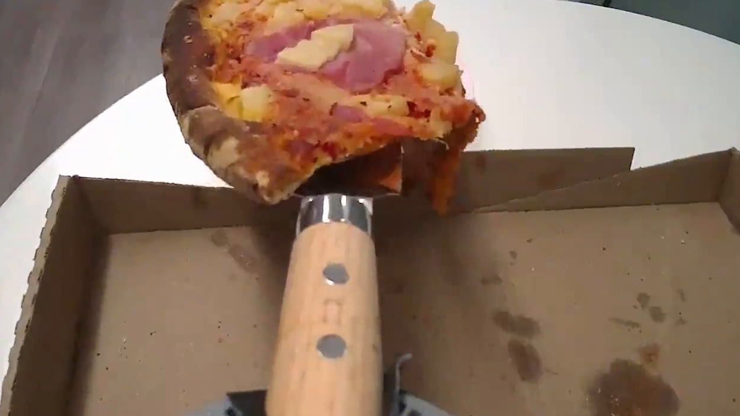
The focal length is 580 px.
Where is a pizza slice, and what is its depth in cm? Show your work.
Position in the image: (292, 82)
Opposite edges: (164, 74), (483, 116)
Size in the image = sqrt((483 - 164)^2 + (116 - 74)^2) = 322 px
Real size: about 11.8 cm
Distance from the camera = focal length * real size / size in the image = 580 * 11.8 / 322 = 21.3 cm
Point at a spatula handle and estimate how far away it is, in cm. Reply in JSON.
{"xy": [324, 380], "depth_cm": 10.1}
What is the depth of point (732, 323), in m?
0.303
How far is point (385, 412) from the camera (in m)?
0.104
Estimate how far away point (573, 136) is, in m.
0.419
